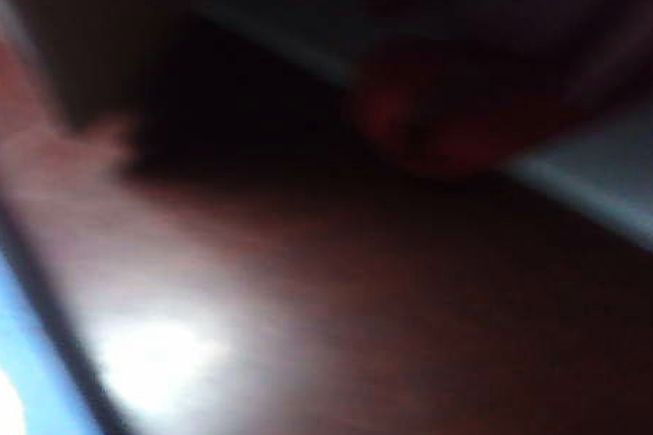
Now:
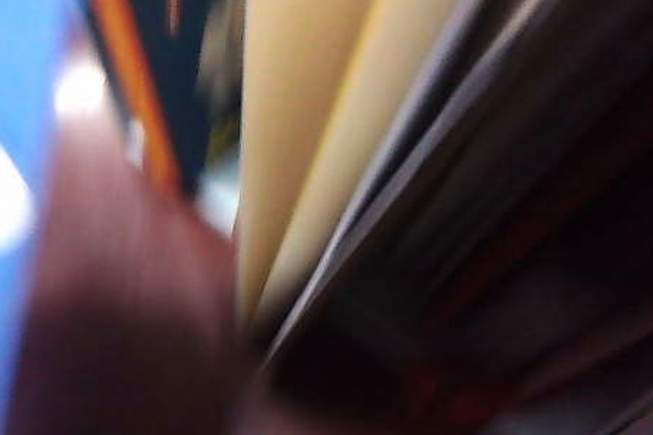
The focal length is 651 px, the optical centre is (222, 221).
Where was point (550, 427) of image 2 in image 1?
[635, 153]
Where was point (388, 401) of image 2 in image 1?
[323, 162]
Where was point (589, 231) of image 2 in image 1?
out of view
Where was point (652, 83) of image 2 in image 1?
out of view
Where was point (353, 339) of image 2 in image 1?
[255, 67]
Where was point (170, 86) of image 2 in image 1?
out of view
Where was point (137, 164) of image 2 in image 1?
out of view
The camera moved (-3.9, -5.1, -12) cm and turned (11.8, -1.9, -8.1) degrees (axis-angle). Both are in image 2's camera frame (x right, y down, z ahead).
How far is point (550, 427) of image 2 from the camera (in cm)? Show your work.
Same point in image 1: (635, 153)
Lens distortion: small
Corrected for the turn = (635, 153) rotated by (-11.8, 1.9, 8.1) degrees = (666, 350)
Shift in x = 666 - 550 = 116 px
Pixels from centre = 666 - 222 = 444 px
Depth = (focal length * move right - pixels from centre * move ahead) / shift = (651 * (-3.9) - 444 * (-12)) / 116 = (-2538.9 - (-5328)) / 116 = 2789.1 / 116 = 24.0 cm
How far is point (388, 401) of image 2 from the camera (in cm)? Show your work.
Same point in image 1: (323, 162)
Lens distortion: small
Corrected for the turn = (323, 162) rotated by (-11.8, 1.9, 8.1) degrees = (344, 313)
Shift in y = 313 - 401 = -88 px
Pixels from centre = 313 - 221 = 92 px
Depth = (focal length * move down - pixels from centre * move ahead) / shift = (651 * (-5.1) - 92 * (-12)) / (-88) = (-3320.1 - (-1104)) / (-88) = -2216.1 / (-88) = 25.2 cm
